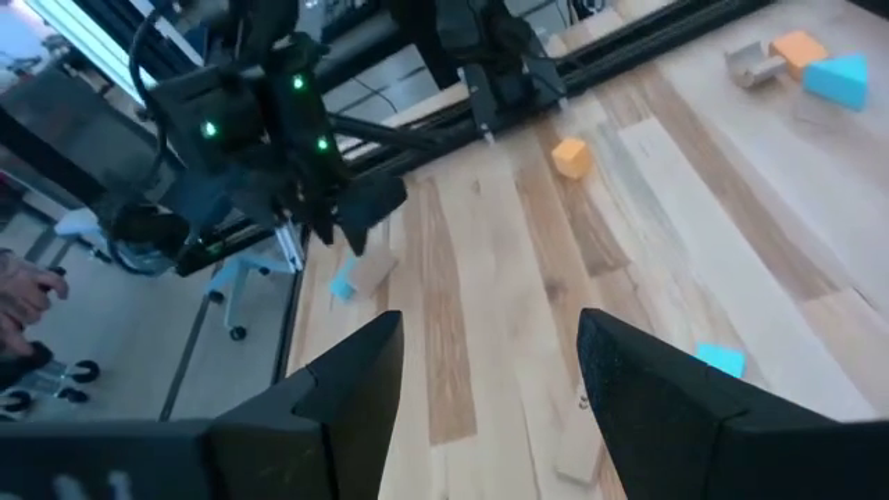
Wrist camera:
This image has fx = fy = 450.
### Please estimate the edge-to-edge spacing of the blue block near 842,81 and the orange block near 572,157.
20.6 cm.

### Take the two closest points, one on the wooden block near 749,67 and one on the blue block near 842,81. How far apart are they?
2.8 cm.

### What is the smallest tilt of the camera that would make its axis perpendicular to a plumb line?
42°.

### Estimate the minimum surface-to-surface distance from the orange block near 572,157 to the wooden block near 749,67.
16.8 cm.

